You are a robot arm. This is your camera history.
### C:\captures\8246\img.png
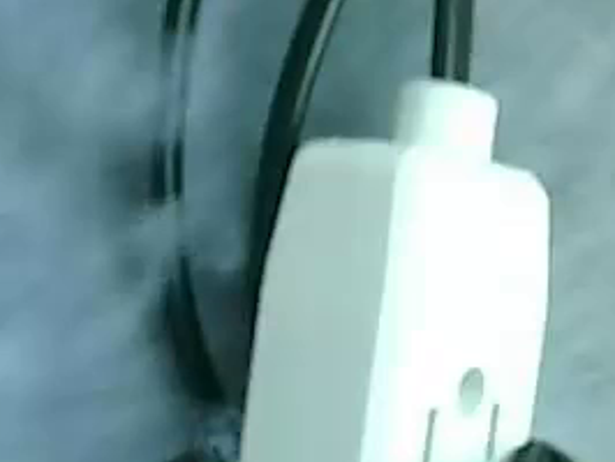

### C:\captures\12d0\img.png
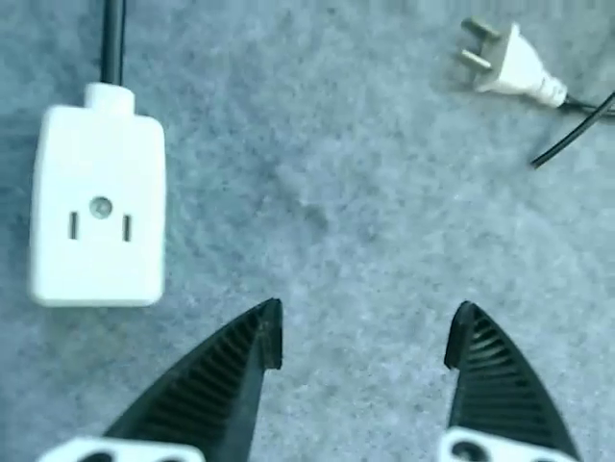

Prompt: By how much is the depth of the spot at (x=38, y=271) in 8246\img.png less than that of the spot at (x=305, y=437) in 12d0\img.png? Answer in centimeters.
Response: 2.2 centimetres

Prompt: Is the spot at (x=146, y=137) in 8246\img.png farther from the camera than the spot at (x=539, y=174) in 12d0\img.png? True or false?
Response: false

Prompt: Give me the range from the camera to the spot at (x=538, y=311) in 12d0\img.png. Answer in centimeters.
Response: 17.7 centimetres

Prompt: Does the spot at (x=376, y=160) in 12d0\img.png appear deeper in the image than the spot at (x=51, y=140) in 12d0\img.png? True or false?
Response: true

